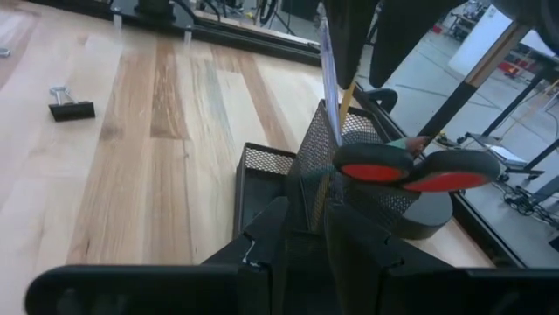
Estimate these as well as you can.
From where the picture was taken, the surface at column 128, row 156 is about 25.9 cm away.
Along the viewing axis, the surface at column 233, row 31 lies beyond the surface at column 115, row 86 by 24.4 cm.
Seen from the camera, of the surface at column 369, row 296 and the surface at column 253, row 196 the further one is the surface at column 253, row 196.
